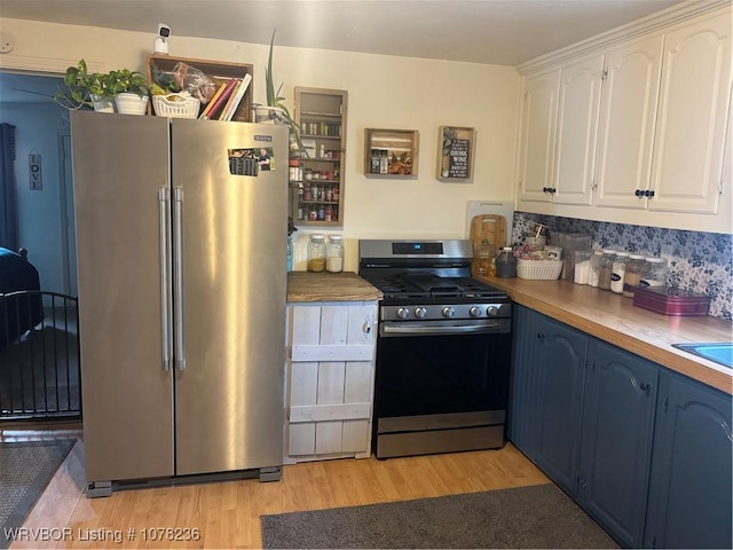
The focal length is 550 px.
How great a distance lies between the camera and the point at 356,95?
3229 millimetres

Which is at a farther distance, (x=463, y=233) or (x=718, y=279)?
(x=463, y=233)

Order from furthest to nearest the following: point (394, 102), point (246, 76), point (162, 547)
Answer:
point (394, 102), point (246, 76), point (162, 547)

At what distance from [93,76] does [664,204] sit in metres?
2.47

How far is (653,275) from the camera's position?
8.98 ft

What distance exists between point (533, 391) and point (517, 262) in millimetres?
834

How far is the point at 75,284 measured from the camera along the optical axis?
5762 mm

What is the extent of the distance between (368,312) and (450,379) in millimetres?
583

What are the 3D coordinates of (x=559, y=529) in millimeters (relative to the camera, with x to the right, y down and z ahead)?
(804, 1061, 2303)

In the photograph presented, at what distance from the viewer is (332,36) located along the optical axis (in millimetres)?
2877

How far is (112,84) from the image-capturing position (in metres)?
2.29

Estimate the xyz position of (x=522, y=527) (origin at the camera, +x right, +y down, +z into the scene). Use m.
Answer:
(0.66, 1.06, 2.32)

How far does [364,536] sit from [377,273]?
1.50m

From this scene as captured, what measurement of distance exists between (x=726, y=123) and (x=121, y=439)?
9.14 feet

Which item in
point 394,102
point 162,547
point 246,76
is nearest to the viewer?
point 162,547

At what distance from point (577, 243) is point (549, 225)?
35 cm

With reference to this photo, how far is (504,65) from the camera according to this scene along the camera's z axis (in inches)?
135

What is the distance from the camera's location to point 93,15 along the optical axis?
8.78 feet

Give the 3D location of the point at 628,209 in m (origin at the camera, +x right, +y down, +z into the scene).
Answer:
(1.22, -0.31, 2.58)

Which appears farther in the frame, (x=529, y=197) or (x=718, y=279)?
(x=529, y=197)

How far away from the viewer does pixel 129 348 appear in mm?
2377

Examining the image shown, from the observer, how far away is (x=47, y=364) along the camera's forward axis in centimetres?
391

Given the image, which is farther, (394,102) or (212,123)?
(394,102)
